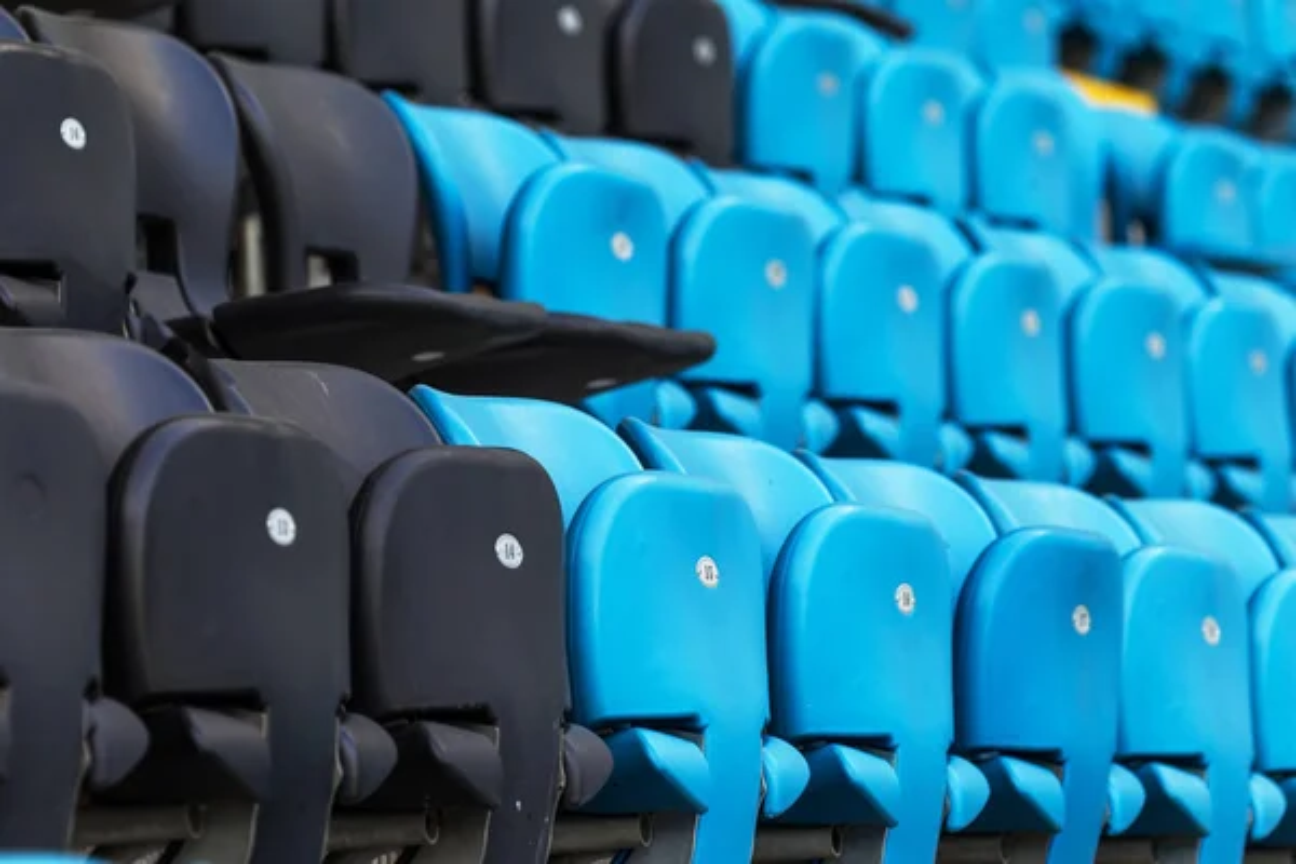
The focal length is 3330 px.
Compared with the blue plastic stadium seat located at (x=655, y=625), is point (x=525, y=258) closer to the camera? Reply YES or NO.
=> NO
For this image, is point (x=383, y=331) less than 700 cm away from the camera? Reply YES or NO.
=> YES
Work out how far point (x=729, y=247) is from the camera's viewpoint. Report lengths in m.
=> 6.356 m
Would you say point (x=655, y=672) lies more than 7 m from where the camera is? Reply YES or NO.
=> NO
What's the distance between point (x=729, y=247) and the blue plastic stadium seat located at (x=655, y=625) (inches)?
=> 71.1 in
